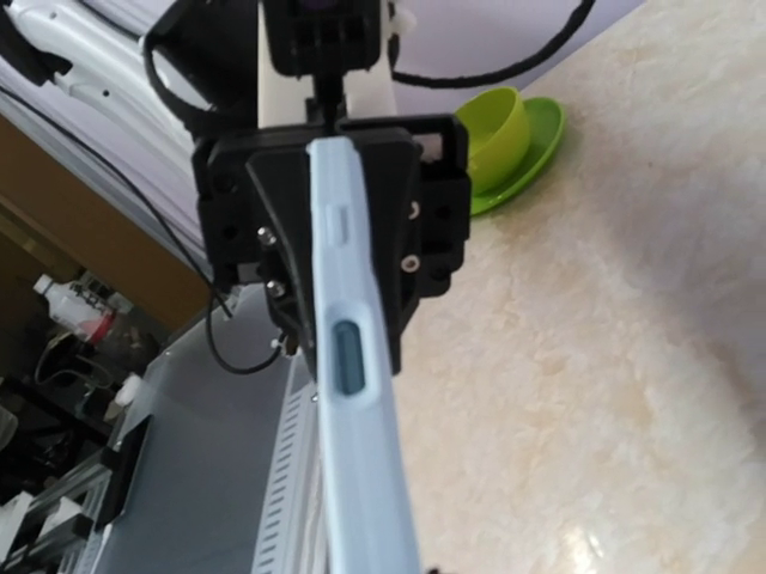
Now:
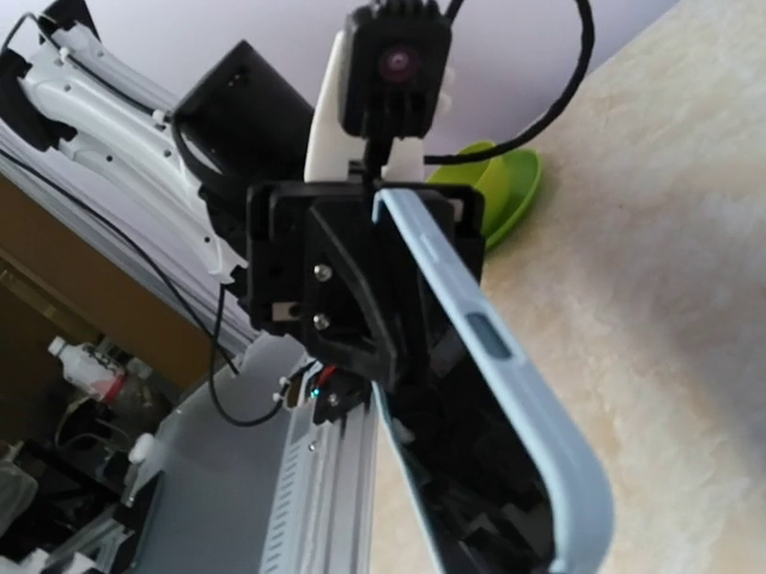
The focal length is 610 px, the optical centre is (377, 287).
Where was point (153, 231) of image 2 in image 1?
[147, 167]
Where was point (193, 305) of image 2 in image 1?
[188, 246]
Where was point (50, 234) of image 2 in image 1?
[35, 168]
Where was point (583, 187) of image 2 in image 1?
[608, 141]
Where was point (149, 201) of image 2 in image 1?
[150, 136]
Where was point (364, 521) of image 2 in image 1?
hidden
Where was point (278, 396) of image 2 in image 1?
[276, 343]
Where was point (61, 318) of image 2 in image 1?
[42, 252]
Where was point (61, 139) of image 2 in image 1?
[56, 72]
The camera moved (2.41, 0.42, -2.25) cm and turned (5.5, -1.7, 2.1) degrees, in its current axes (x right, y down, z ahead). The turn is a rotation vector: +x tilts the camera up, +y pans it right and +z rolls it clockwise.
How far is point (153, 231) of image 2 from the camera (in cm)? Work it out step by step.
Match in image 1: (147, 167)
Lens distortion: too large to triangulate
Estimated depth: about 81.3 cm
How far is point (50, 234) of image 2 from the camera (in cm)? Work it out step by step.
Match in image 1: (35, 168)
Lens distortion: too large to triangulate
Estimated depth: about 159.0 cm
